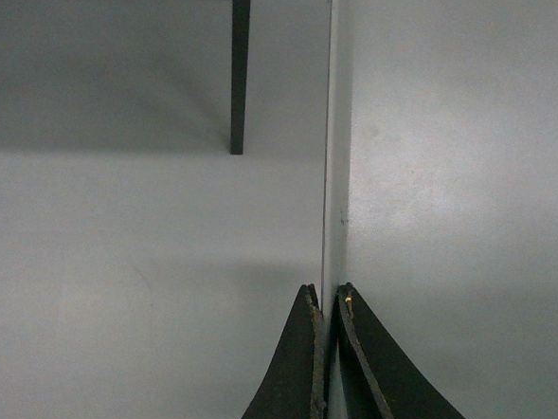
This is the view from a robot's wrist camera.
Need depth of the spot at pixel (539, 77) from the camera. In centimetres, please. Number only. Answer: 12.0
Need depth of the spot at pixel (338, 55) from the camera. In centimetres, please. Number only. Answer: 11.7
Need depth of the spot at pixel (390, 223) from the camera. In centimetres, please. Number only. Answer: 10.1
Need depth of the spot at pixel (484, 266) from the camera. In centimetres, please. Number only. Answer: 10.7
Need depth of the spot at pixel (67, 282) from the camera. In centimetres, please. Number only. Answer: 94.0
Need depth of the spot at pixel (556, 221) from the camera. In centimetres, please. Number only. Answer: 11.7
